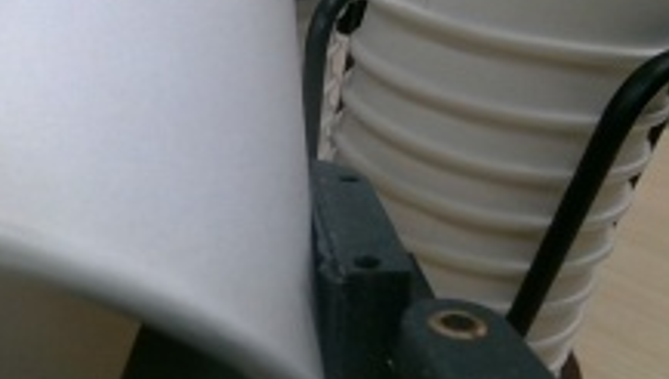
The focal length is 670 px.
What's the camera depth reading for the spot at 497,81 (inches)? Leave out the unit.
6.5
What distance separates the spot at 220,97 from the camera (inches)? Leave out the unit.
3.1
When you look at this photo, can you tell me which of the two, the spot at 337,195 or the spot at 661,63, is positioned farther away from the camera that took it?
spot at 661,63
